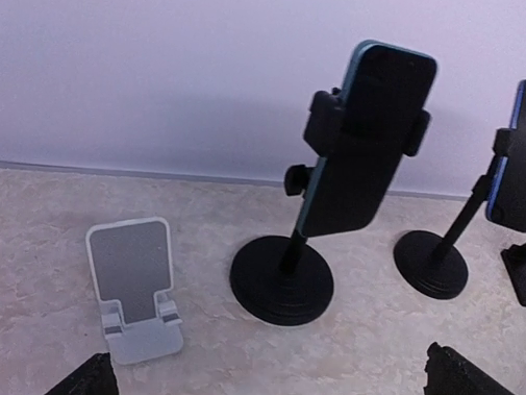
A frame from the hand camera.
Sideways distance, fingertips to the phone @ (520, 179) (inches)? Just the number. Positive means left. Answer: -9.7
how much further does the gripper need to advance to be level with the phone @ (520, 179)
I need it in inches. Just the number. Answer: 8.3
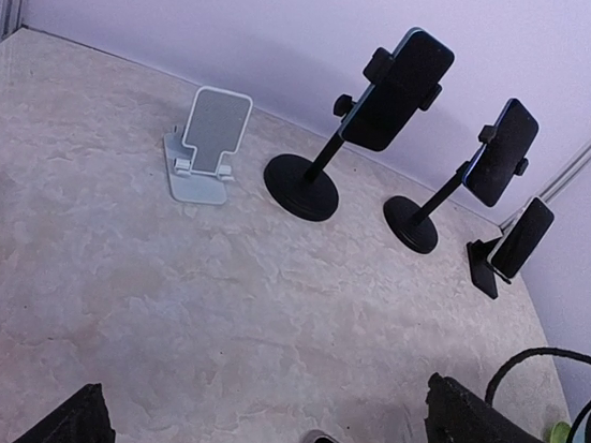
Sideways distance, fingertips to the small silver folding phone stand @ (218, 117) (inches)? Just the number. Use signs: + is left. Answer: +1.9
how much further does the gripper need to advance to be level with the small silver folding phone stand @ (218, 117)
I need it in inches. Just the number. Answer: 13.0
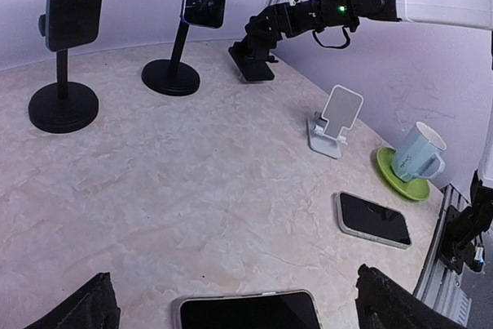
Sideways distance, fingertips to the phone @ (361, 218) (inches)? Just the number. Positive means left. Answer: -7.6
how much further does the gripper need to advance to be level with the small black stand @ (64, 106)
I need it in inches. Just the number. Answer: 11.5
